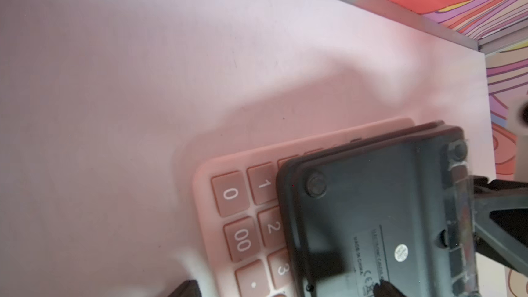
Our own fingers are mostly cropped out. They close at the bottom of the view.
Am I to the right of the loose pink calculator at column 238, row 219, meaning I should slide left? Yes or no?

Yes.

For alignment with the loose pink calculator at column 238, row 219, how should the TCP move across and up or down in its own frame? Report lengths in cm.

2.2 left / 2.6 up

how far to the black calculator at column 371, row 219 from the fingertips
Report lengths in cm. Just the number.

5.4

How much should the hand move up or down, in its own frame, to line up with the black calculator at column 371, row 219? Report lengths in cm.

2.3 up

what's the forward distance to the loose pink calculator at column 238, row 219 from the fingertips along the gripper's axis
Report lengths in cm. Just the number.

1.7

